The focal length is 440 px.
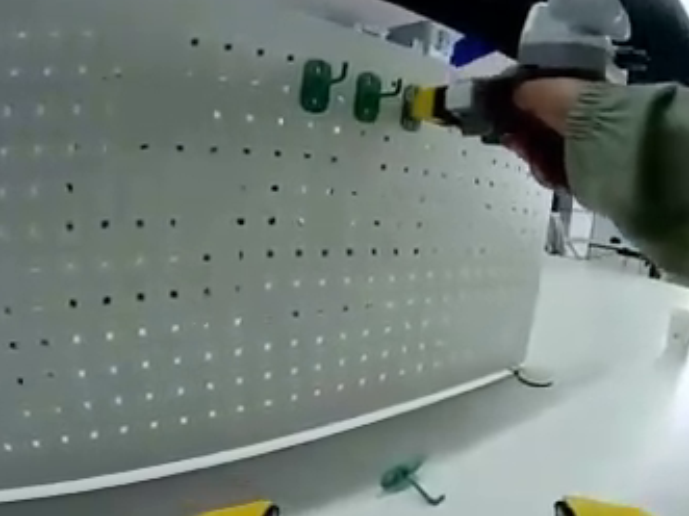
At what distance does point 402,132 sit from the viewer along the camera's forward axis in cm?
39.0

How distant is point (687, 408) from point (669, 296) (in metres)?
1.064

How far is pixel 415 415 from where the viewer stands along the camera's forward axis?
45.8 centimetres

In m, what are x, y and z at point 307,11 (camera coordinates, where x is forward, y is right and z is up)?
(2.821, -0.328, 1.770)

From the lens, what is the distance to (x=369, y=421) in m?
0.436

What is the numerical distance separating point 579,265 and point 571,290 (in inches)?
27.13

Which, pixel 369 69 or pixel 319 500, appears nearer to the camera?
pixel 319 500

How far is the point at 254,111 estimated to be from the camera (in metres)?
0.312

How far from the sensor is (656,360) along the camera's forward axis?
2.091 ft

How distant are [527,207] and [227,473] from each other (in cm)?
45.4

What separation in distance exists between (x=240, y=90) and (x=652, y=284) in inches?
71.91

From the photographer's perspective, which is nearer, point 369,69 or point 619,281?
point 369,69

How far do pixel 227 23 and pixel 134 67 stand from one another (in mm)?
74

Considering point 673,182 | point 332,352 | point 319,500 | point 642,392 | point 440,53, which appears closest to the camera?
point 673,182

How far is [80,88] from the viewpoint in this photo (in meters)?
0.239

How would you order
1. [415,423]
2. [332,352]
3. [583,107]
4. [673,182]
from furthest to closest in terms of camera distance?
1. [415,423]
2. [332,352]
3. [583,107]
4. [673,182]

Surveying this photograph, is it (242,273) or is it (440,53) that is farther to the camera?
(440,53)

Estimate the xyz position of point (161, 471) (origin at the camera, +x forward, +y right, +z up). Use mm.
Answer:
(314, -159, -170)

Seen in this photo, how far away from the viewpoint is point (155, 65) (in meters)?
0.264

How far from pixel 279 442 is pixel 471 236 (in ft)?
0.960

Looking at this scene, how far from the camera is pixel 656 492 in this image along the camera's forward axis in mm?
290

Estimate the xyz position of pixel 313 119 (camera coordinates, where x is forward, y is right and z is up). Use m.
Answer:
(0.340, -0.027, 0.110)

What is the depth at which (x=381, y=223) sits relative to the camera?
398 millimetres
